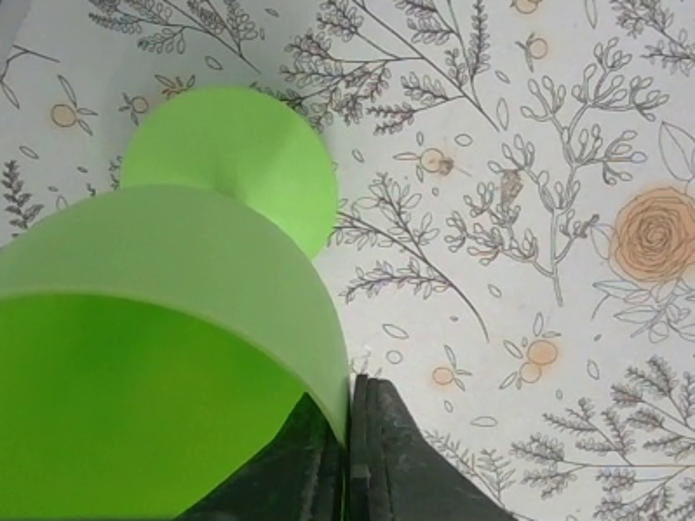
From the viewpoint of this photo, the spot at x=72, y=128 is 27.6 centimeters away.
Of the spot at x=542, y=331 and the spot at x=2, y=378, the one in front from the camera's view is the spot at x=2, y=378.
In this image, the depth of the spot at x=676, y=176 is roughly 28.8 centimeters.
